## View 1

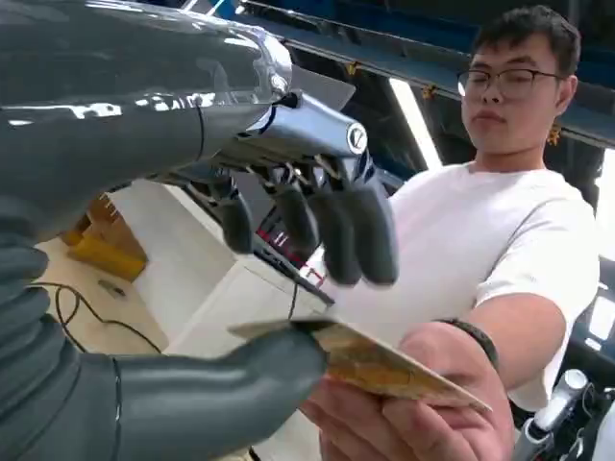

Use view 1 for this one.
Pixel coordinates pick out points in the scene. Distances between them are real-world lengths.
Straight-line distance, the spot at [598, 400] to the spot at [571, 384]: 4 in.
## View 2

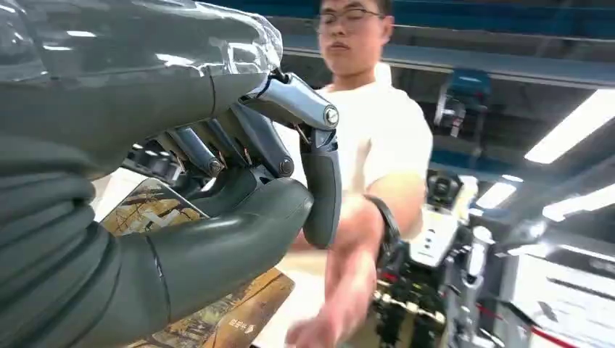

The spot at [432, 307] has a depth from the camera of 71 in.
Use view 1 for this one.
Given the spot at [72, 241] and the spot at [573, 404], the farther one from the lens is the spot at [573, 404].
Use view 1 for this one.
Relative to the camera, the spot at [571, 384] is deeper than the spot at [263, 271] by 41 in.
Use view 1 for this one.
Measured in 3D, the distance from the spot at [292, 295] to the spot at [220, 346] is 5 in.
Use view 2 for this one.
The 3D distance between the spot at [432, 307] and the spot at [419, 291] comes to 4 in.
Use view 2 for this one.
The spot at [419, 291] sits 72 in from the camera.
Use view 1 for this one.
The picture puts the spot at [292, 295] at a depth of 25 in.
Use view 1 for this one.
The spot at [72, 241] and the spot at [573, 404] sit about 73 in from each other.
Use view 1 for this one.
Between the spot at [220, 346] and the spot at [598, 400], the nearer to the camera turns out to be the spot at [220, 346].
